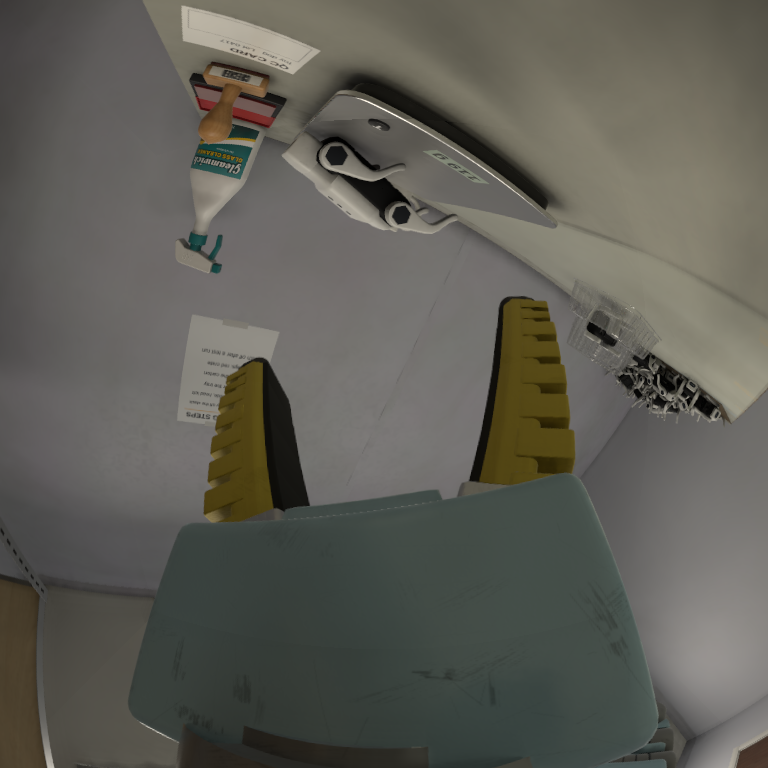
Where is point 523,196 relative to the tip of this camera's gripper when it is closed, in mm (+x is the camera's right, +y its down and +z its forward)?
(119, -150, 102)

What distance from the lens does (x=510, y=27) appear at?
7.3cm

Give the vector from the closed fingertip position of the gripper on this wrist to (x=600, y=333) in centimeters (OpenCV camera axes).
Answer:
(50.0, -10.6, 52.4)

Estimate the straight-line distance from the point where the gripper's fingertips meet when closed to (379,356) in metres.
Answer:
0.781

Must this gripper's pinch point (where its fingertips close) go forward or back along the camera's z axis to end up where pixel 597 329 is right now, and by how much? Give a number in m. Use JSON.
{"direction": "forward", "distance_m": 0.520}

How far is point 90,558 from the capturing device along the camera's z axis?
2.807ft

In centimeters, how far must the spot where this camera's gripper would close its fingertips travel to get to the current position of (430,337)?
83.4

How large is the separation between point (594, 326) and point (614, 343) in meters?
0.115

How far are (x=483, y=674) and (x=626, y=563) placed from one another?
301.0 centimetres

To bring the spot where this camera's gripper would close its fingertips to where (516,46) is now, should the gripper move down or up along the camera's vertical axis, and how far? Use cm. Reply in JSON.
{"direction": "up", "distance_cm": 13.3}

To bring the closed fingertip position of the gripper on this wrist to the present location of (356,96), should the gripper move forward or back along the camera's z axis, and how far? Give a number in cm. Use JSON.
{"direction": "forward", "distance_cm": 2.4}

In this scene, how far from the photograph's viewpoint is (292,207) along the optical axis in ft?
2.013

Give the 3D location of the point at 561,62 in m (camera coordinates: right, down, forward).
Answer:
(0.074, -0.135, 0.081)

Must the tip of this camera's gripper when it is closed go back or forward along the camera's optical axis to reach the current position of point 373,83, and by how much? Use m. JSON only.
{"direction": "forward", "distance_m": 0.037}

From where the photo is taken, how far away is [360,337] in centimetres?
86.0

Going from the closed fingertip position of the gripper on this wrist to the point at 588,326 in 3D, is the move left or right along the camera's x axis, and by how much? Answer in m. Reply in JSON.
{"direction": "right", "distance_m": 0.475}

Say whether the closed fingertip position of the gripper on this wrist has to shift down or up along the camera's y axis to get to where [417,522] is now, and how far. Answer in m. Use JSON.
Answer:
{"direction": "down", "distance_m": 0.032}

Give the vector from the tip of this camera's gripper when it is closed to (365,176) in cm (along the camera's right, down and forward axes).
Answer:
(-1.9, -20.0, 15.9)

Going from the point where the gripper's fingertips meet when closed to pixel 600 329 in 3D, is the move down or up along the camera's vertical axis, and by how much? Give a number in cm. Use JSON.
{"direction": "up", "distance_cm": 11.4}

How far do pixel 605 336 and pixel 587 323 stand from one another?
0.057 m
